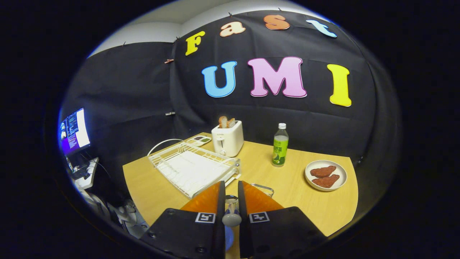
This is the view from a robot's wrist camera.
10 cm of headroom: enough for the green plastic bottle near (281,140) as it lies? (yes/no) No
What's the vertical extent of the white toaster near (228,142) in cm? About 16.5 cm
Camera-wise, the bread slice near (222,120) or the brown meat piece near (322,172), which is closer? The brown meat piece
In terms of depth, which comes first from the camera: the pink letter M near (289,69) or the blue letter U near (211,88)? The pink letter M
